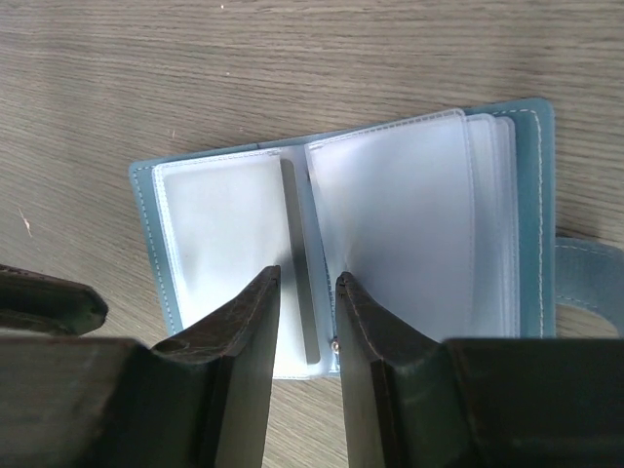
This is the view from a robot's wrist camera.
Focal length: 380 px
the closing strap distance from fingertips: 92 millimeters
